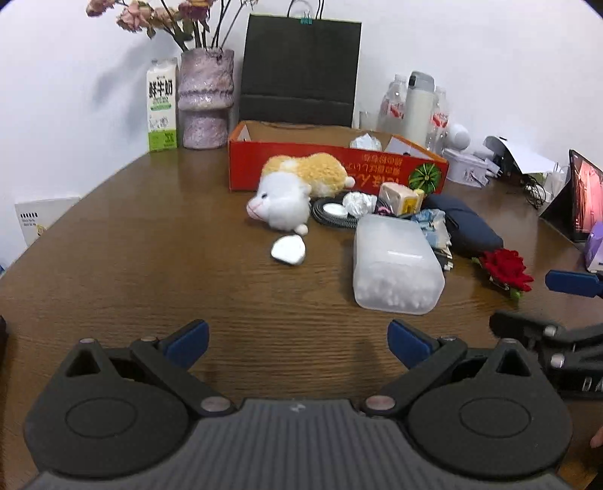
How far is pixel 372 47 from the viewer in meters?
0.564

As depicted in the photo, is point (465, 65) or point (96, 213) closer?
point (96, 213)

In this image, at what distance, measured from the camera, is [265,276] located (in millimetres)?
223

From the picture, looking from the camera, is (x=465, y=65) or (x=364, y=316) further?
(x=465, y=65)

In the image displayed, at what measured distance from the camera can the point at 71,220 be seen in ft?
0.921

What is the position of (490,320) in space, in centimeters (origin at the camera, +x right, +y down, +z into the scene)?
(15.3, 5.6, 18.4)

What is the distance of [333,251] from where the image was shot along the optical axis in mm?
263

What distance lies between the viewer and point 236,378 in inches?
5.68

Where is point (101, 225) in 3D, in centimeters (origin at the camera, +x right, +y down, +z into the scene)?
(-23.7, -3.2, 27.6)

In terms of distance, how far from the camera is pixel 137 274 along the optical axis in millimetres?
209

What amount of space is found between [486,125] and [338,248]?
78.5 centimetres

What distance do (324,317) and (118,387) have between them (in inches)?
5.89

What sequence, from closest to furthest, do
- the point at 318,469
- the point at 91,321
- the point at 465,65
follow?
1. the point at 318,469
2. the point at 91,321
3. the point at 465,65

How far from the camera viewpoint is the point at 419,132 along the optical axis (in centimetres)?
56.0

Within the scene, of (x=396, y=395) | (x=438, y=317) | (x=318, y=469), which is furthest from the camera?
(x=438, y=317)

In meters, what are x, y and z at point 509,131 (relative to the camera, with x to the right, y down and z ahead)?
(0.694, -0.399, 0.677)

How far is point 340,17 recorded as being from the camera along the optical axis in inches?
20.34

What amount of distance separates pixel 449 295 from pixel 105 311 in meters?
0.281

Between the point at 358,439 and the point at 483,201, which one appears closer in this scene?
the point at 358,439

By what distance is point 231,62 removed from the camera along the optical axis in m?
0.507

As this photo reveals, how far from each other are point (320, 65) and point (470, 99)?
1.572 ft

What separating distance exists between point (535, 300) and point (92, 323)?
0.403 metres

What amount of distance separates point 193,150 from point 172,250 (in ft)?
1.384
